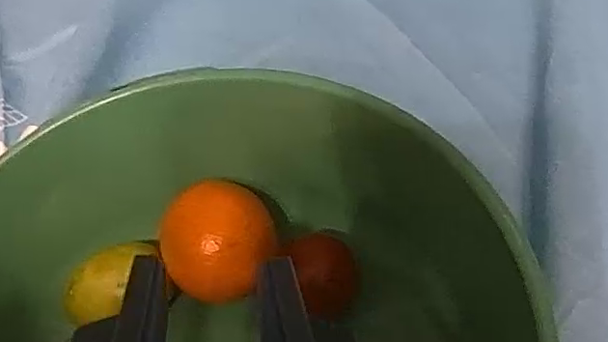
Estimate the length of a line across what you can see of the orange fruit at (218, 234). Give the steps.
Physical size ≈ 4.4 cm
Endpoints: (184, 291), (246, 188)
Size in pixels = √((246 - 184)² + (291 - 188)²) = 120 px
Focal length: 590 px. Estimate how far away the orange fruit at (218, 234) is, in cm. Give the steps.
Distance from the camera = focal length · physical size / size in pixels = 590 · 4.4 / 120 = 21.6 cm
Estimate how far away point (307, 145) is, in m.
0.196
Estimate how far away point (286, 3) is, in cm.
32.6
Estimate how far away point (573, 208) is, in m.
0.199
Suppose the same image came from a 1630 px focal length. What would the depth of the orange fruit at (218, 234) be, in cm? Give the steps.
Distance from the camera = focal length · physical size / size in pixels = 1630 · 4.4 / 120 = 59.8 cm
